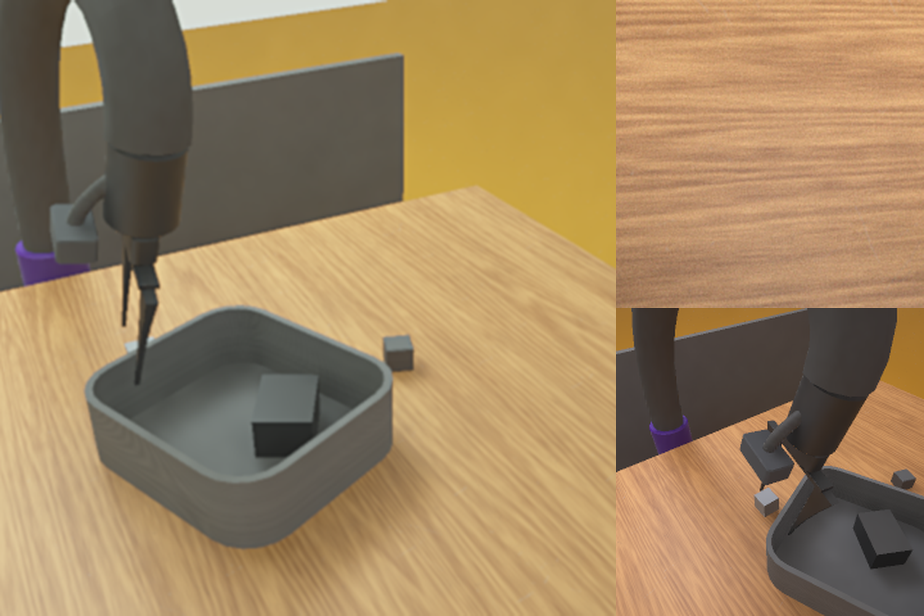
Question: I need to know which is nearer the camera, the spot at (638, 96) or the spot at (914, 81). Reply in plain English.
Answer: Closer: the spot at (638, 96)

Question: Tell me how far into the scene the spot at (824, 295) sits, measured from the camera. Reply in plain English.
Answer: 0.202 meters or so.

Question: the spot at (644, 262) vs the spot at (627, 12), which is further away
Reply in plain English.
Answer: The spot at (627, 12) is deeper.

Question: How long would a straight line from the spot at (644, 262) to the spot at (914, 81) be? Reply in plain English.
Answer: I'd say 0.179 meters.

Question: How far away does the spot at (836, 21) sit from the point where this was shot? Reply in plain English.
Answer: I'd estimate 0.257 meters.

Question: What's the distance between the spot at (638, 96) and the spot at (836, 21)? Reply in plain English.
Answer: I get 0.120 meters.

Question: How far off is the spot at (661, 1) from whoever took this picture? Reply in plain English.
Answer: The spot at (661, 1) sits about 0.221 meters away.

